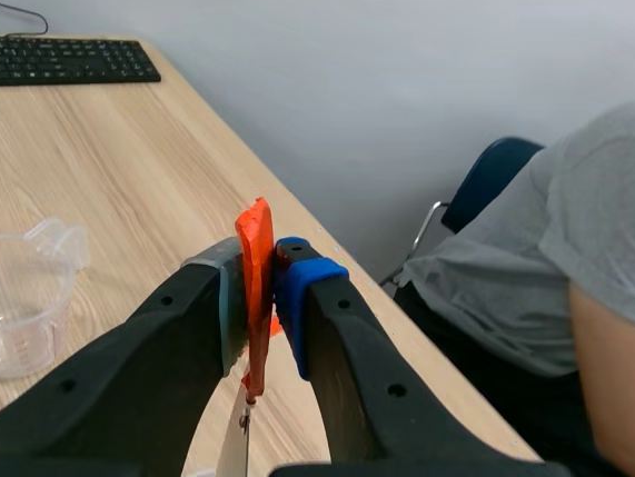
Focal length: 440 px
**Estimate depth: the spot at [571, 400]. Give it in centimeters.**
69.7

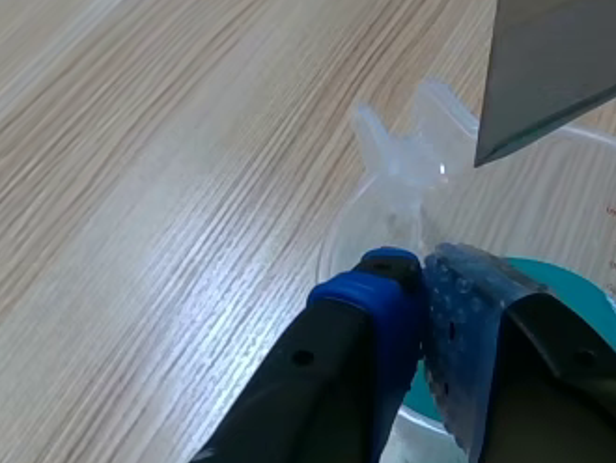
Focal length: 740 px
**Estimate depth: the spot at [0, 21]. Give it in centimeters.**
40.1

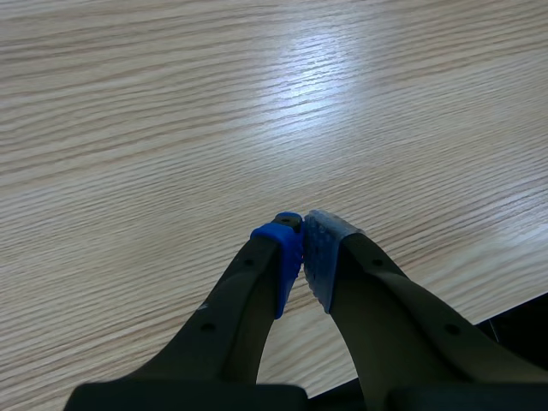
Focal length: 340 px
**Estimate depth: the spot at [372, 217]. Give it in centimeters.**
15.8

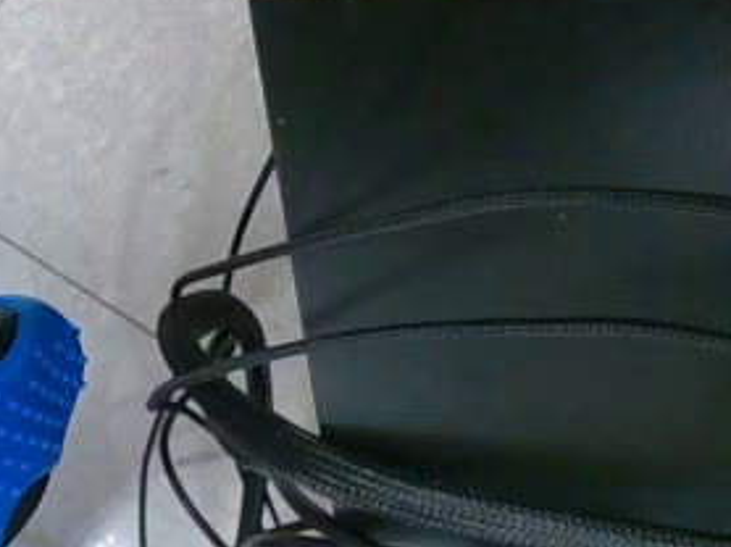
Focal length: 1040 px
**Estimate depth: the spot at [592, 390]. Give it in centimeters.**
32.7

